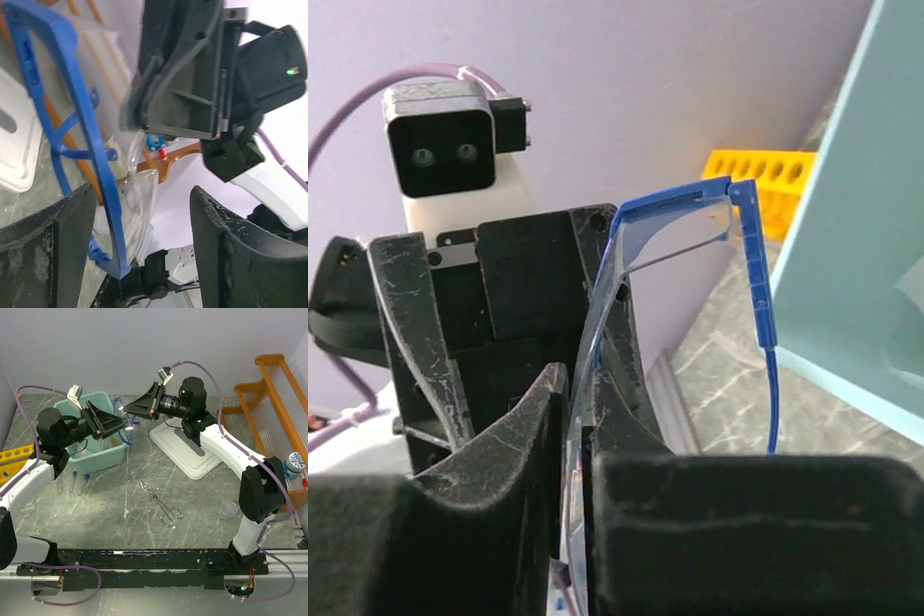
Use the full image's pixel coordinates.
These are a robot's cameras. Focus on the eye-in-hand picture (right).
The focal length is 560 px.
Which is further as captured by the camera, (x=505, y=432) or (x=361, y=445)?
(x=361, y=445)

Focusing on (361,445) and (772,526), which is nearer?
(772,526)

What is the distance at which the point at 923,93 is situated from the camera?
382 mm

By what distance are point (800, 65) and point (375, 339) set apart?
56.8 centimetres

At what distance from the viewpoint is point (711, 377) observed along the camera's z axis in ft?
2.323

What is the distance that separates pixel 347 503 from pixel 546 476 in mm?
47

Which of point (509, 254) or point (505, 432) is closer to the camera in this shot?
point (505, 432)

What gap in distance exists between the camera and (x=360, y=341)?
0.295 metres

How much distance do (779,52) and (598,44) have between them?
206mm

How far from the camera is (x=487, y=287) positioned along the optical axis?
0.228 metres

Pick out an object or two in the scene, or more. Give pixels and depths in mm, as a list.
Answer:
- teal bin [845,257]: 395 mm

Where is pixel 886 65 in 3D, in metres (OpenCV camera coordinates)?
(0.180, -0.161, 0.372)

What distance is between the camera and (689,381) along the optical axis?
29.76 inches

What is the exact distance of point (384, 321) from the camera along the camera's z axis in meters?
0.208

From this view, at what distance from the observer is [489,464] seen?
0.079 metres

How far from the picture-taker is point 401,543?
3.3 centimetres

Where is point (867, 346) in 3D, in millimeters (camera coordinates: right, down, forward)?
(184, 28, 412)

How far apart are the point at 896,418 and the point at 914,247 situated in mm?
186
